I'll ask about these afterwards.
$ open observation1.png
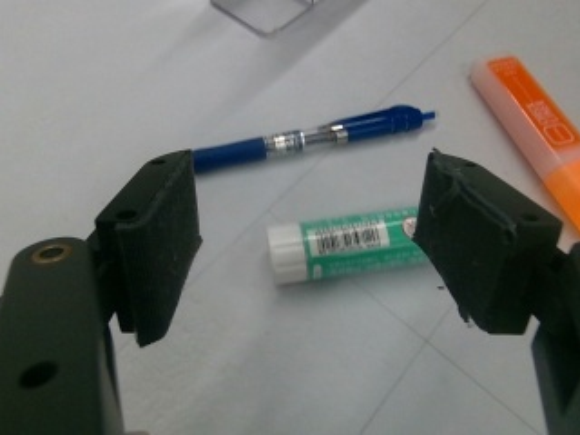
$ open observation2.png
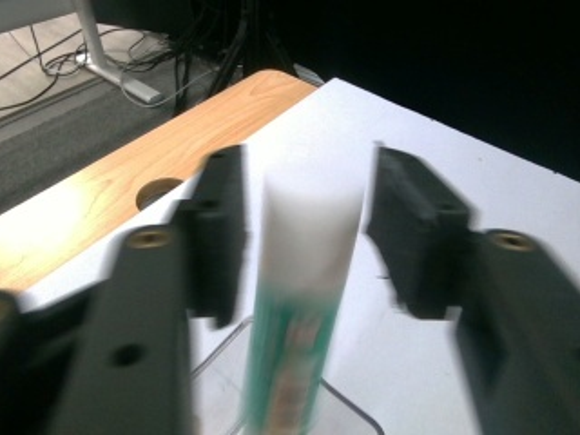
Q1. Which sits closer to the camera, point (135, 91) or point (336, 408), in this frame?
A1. point (336, 408)

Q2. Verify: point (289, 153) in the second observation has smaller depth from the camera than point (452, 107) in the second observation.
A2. yes

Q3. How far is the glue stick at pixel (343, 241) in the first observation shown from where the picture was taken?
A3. 6.3 in

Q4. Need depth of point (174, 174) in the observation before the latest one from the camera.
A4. 3.8 in

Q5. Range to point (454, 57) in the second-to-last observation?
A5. 9.5 in

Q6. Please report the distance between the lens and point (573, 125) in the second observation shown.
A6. 30.9 in

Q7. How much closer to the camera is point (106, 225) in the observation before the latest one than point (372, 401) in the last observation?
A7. 5.7 in

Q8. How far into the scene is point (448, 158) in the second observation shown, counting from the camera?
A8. 15.1 in

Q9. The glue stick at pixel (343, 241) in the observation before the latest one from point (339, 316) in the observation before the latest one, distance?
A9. 1.4 in

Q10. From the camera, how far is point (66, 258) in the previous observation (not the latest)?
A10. 2.9 in

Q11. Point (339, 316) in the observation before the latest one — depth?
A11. 6.7 in

